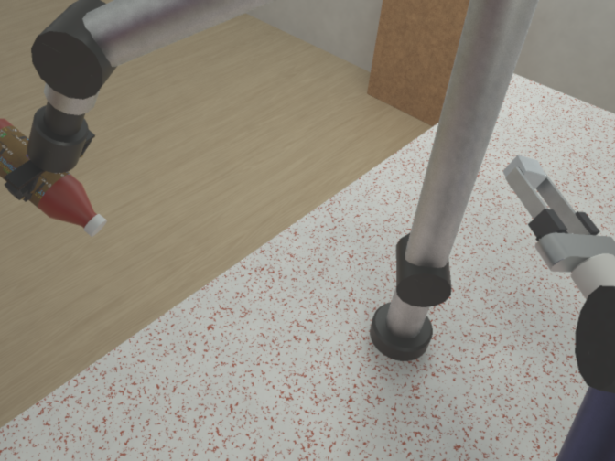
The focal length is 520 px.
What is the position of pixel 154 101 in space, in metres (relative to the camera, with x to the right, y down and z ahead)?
(-0.821, -0.694, 2.716)

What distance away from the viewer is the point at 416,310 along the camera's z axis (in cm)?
73.1

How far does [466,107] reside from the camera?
50.3 centimetres

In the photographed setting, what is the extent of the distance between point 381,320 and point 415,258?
174 mm

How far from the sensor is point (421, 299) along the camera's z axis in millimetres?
694

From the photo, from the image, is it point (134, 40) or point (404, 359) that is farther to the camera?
point (404, 359)

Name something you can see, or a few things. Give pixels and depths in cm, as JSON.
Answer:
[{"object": "bottle", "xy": [48, 187], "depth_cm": 64.4}]

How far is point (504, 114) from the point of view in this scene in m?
1.30

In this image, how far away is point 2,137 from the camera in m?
0.64

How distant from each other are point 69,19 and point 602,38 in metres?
2.27

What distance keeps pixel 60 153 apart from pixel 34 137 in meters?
0.03

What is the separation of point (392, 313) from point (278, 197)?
1.52m

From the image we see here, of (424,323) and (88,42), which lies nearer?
(88,42)

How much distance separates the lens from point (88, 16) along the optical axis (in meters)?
0.47

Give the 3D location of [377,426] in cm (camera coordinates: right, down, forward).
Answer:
(9.6, 27.1, 72.1)

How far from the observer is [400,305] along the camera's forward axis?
0.74 m

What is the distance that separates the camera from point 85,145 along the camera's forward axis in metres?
0.68
